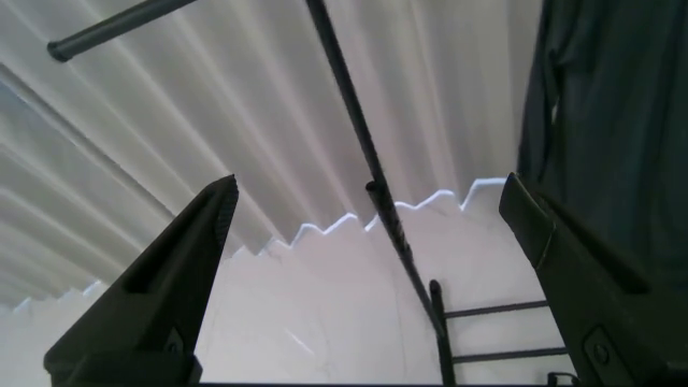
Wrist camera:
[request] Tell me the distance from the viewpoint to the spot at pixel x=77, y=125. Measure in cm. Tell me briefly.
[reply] The range from the camera to the spot at pixel x=77, y=125 is 111.9 centimeters.
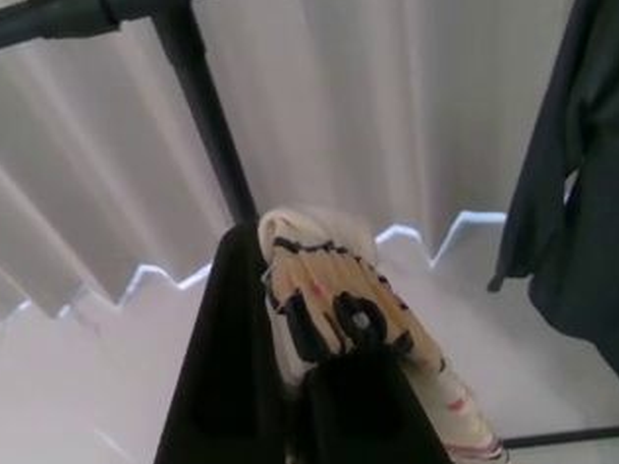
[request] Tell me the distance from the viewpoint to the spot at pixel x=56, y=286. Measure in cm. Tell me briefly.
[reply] The range from the camera to the spot at pixel x=56, y=286 is 149.9 centimeters.
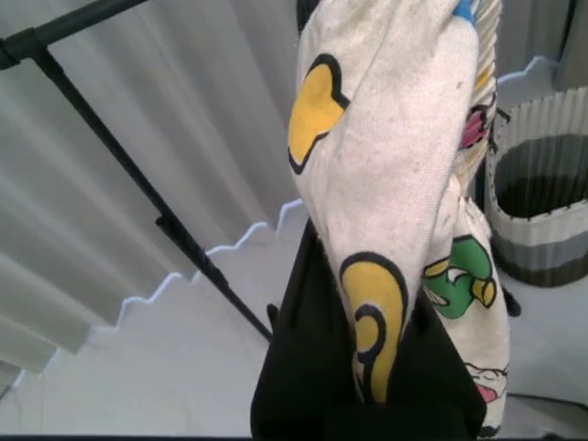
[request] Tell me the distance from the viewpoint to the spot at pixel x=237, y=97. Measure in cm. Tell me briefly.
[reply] The range from the camera to the spot at pixel x=237, y=97 is 133.9 centimeters.
